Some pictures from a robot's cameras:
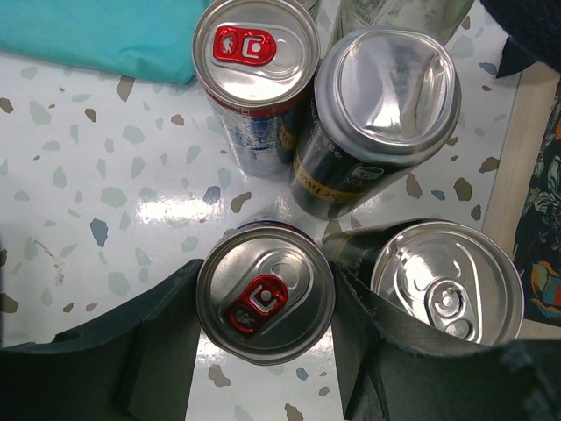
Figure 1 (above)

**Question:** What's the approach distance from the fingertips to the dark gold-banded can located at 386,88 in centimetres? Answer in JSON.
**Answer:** {"value_cm": 3.1}

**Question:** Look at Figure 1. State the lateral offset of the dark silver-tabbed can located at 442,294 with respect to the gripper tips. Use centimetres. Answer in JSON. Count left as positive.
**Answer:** {"left_cm": -6.2}

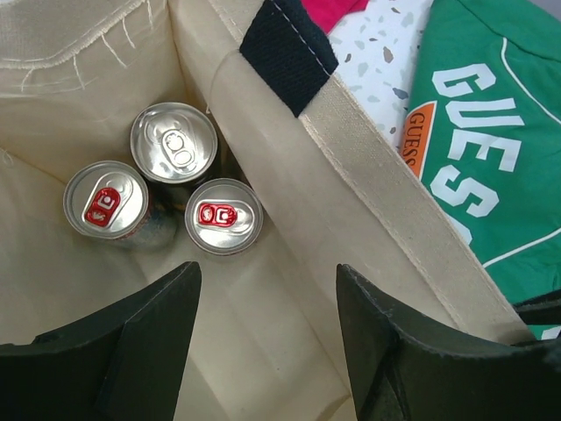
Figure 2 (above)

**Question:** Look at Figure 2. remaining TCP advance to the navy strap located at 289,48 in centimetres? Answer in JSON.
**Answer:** {"value_cm": 5.5}

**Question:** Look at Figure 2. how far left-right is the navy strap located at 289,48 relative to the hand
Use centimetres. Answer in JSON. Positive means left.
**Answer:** {"left_cm": -1.0}

